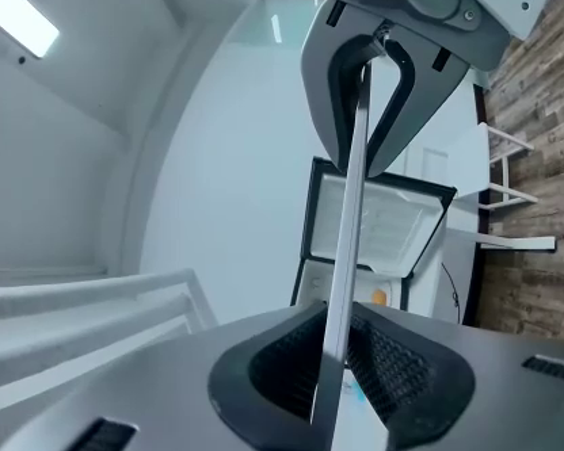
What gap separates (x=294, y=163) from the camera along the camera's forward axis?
1.355 m

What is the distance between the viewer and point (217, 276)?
1.418 metres

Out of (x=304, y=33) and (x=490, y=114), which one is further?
(x=304, y=33)

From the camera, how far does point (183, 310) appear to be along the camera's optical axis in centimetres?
140.7

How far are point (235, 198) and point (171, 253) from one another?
2.097ft

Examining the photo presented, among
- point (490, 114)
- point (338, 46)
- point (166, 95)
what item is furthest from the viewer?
point (166, 95)

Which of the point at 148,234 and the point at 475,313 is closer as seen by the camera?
the point at 475,313

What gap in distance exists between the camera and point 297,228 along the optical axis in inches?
52.07

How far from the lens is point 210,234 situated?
56.88 inches

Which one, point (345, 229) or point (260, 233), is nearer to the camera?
point (345, 229)

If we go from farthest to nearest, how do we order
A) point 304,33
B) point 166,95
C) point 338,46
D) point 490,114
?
point 166,95
point 304,33
point 490,114
point 338,46

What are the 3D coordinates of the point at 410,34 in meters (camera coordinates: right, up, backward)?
(0.061, 0.101, -0.066)

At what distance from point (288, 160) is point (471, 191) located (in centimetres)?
115.7

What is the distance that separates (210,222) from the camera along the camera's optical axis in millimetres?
1450

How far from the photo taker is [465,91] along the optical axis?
1.071 m

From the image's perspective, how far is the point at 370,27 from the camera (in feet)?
0.242

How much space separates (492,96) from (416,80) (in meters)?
2.072

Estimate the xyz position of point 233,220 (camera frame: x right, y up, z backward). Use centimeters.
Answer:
(-32.4, 3.4, -141.3)

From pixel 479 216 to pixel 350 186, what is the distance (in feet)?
5.341

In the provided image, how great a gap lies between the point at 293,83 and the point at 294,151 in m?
0.614

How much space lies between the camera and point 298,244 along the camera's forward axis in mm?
1316

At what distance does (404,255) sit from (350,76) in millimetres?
720

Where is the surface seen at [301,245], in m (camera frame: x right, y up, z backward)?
(0.073, -0.078, -0.787)
